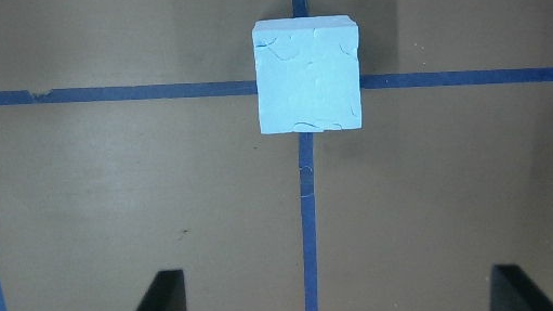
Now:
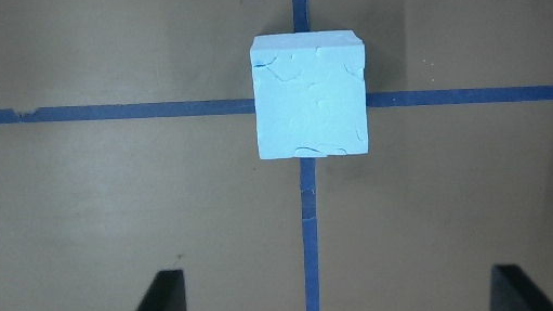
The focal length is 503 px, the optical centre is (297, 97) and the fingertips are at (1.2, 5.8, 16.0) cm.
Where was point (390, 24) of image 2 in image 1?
[383, 9]
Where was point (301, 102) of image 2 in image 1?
[299, 80]
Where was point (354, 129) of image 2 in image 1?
[349, 105]
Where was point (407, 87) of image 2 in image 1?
[399, 69]
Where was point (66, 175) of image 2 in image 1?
[78, 153]
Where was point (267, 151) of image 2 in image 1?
[268, 125]
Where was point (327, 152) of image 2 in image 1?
[324, 127]
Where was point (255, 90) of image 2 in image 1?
[257, 69]
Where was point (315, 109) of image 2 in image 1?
[313, 86]
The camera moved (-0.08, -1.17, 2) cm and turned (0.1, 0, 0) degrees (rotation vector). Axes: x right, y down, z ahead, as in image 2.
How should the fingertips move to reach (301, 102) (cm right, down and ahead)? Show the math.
Same point in image 1: (299, 80)
Lens distortion: small
Corrected for the turn = (299, 80) rotated by (-0.1, 0, 0) degrees = (299, 81)
Disparity in y = 81 - 102 = -21 px
Pixels from centre = 81 - 97 = -16 px
Depth = (focal length · move down - pixels from centre · move ahead) / disparity = (503 · (-1.17) - (-16) · 2) / (-21) = (-588.51 - (-32)) / (-21) = -556.51 / (-21) = 26.5 cm
Right of the camera = (x - centre x) · depth / focal length = (301 - 297) · 26.5 / 503 = 0.2 cm
Down from the camera = (y - centre y) · depth / focal length = (102 - 97) · 26.5 / 503 = 0.3 cm
Offset = (right, down, depth) - fingertips = (0.2, 0.3, 26.5) - (1.2, 5.8, 16.0) = (-1.0, -5.5, 10.5) cm
Between the fingers? no
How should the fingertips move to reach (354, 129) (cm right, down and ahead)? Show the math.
Same point in image 1: (349, 105)
Lens distortion: small
Corrected for the turn = (349, 105) rotated by (-0.1, 0, 0) degrees = (349, 106)
Disparity in y = 106 - 129 = -23 px
Pixels from centre = 106 - 97 = 9 px
Depth = (focal length · move down - pixels from centre · move ahead) / disparity = (503 · (-1.17) - 9 · 2) / (-23) = (-588.51 - 18) / (-23) = -606.51 / (-23) = 26.4 cm
Right of the camera = (x - centre x) · depth / focal length = (354 - 297) · 26.4 / 503 = 3.0 cm
Down from the camera = (y - centre y) · depth / focal length = (129 - 97) · 26.4 / 503 = 1.7 cm
Offset = (right, down, depth) - fingertips = (3.0, 1.7, 26.4) - (1.2, 5.8, 16.0) = (1.8, -4.1, 10.4) cm
Between the fingers? no
